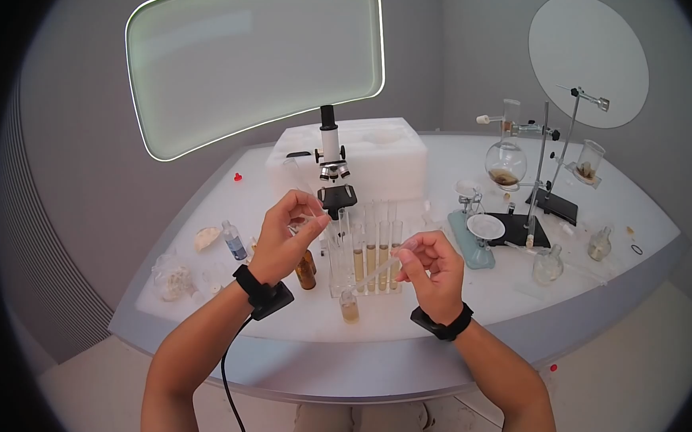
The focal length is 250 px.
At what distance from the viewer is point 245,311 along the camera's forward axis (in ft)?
0.907

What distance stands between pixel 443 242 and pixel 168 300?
22.30 inches

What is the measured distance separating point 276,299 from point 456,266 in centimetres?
24.2

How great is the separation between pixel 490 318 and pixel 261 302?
1.282 ft

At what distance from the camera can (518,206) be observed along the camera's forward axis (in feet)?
1.995

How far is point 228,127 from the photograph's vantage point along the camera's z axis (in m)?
1.283

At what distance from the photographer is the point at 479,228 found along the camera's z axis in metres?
0.436

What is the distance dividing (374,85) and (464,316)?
1.757 meters

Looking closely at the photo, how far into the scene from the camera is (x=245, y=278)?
28.4 cm

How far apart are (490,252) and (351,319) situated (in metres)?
0.326

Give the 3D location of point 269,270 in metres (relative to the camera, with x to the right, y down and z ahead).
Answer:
(-0.093, 0.066, 0.283)

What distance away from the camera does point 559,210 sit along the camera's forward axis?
0.545m

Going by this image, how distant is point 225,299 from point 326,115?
1.238 ft

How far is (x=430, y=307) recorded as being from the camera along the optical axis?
0.281 meters

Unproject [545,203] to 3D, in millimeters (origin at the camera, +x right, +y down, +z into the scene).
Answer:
(629, -35, 585)

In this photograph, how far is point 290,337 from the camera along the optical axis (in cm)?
38.6

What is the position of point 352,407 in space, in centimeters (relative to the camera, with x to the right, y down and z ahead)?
(0.4, 49.7, 48.7)

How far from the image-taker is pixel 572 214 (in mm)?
514
